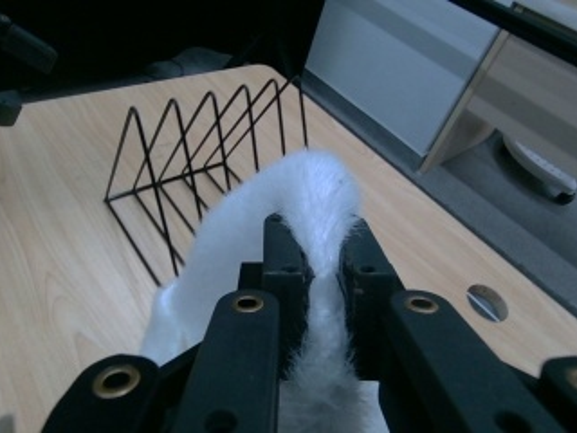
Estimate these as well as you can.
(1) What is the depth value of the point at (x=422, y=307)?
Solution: 71 mm
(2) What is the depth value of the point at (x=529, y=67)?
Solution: 1232 mm
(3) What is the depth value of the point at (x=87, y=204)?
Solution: 427 mm
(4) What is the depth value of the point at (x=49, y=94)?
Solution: 1491 mm
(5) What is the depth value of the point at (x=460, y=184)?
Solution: 1647 mm
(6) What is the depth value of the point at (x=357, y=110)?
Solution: 1764 mm
